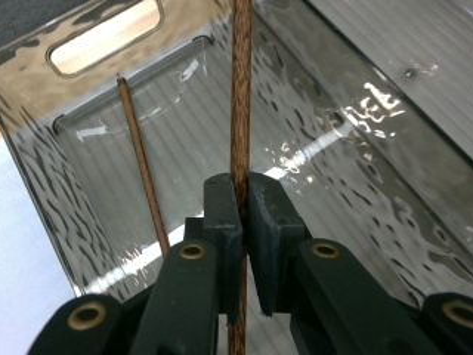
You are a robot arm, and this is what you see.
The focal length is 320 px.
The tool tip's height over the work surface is 11.8 cm.
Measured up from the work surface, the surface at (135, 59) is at 2.0 cm.
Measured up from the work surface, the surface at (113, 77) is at 1.8 cm.
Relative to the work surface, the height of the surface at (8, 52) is 8.6 cm.
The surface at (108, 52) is 4.3 cm above the work surface.
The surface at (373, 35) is 0.0 cm above the work surface.
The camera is 22.8 cm above the work surface.
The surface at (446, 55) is 0.0 cm above the work surface.
